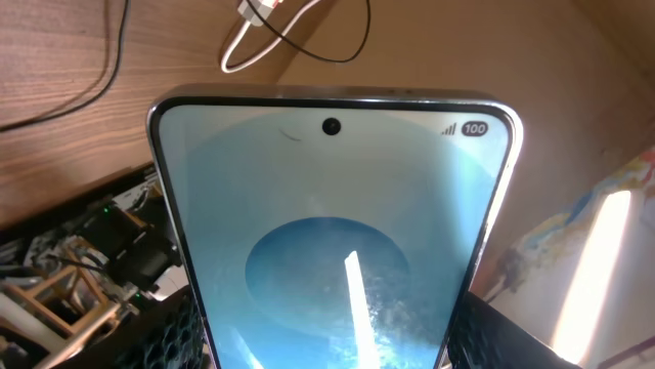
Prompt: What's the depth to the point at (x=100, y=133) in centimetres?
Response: I'd estimate 40 centimetres.

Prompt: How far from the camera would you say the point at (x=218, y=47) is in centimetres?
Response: Close to 48 centimetres.

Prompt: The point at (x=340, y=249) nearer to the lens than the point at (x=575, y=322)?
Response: Yes

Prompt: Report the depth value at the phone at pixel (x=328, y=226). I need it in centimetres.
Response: Looks like 7 centimetres.

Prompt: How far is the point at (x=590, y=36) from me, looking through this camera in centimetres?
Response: It's about 72 centimetres away.

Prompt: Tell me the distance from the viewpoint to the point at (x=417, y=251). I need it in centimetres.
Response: The depth is 7 centimetres.

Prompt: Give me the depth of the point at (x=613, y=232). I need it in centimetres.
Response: 205 centimetres, roughly.

